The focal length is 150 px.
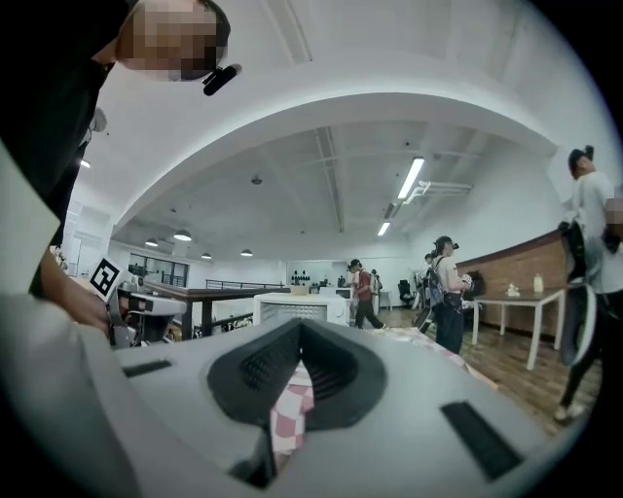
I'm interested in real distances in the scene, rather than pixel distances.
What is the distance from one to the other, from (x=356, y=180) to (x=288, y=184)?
168.4 cm

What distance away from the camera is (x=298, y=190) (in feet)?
12.362

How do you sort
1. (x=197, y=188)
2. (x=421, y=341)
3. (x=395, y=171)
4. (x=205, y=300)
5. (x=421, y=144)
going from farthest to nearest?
(x=197, y=188) > (x=395, y=171) > (x=421, y=144) > (x=205, y=300) > (x=421, y=341)

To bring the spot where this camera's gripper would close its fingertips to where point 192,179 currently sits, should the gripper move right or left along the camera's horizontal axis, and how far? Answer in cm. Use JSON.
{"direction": "left", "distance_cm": 280.2}

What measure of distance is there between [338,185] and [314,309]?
3.215 m

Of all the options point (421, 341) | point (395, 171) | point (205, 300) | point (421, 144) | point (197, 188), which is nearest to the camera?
point (421, 341)

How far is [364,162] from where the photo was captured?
2.705m

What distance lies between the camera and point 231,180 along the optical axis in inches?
129.09

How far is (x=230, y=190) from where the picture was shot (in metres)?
3.651

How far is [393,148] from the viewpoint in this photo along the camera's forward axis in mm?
2210

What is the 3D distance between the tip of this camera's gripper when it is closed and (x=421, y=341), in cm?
95.0

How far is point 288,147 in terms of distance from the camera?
245.4 centimetres

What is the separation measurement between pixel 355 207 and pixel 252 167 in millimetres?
3263

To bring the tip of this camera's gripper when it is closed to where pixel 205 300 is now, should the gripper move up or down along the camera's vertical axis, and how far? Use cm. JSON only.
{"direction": "down", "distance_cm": 27.8}

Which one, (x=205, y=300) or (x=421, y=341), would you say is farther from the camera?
(x=205, y=300)

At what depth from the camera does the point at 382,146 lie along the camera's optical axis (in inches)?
87.73

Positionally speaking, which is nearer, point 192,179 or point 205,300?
point 205,300

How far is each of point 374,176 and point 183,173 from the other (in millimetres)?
3591

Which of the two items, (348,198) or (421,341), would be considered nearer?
(421,341)

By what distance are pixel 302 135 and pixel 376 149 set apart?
4.623 ft

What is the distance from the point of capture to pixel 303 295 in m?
0.752

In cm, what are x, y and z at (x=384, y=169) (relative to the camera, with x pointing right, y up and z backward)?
(176.9, 176.6, -280.1)

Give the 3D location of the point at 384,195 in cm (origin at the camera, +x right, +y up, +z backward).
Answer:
(228.8, 153.9, -373.0)

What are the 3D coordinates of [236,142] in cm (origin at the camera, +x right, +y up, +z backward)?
(-55.8, 88.0, -99.3)

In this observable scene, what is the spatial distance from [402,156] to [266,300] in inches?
135.40

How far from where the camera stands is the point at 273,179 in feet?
10.961

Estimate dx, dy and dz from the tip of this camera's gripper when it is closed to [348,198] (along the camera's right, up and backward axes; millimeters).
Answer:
(1290, 1531, -3986)
